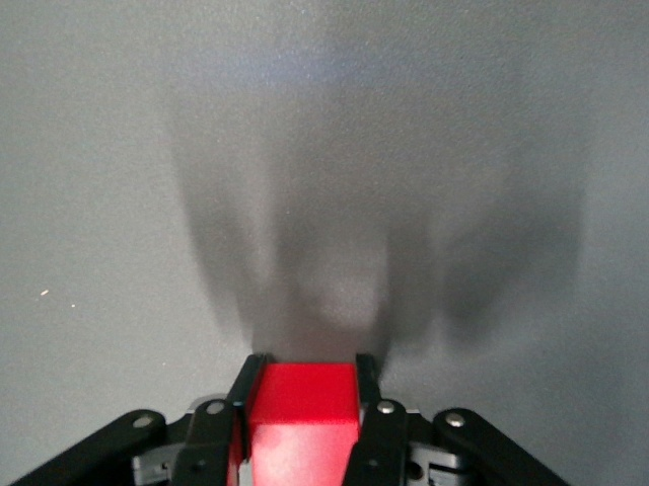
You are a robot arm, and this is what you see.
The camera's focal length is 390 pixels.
- Tell me the distance from the viewpoint to the point at (337, 178). I need it in millimetres. Format: JSON
- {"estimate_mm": 130}
- Is the point at (425, 361) more than 280 mm from where the picture was taken? Format: JSON
- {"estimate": false}
- distance from the red cube near (301, 426) to the point at (121, 380) in millimetres? Format: JSON
- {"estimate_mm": 87}
- Who's closer to the camera, the point at (232, 322) or the red cube near (301, 426)? Format: JSON
- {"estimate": "red cube near (301, 426)"}
- How far is the point at (528, 134) from the point at (337, 178) in millimetres? Format: JSON
- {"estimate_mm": 61}
